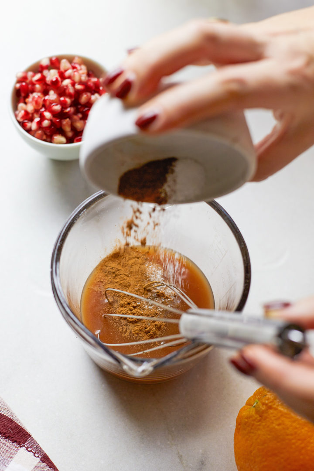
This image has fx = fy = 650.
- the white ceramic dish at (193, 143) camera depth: 29.2 cm
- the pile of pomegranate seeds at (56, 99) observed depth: 41.4 cm
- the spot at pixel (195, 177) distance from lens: 31.3 cm
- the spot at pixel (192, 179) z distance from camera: 31.4 cm
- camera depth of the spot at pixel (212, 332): 27.9 cm
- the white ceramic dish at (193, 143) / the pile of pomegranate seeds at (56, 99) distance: 15.3 cm
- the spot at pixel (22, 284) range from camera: 41.8 cm
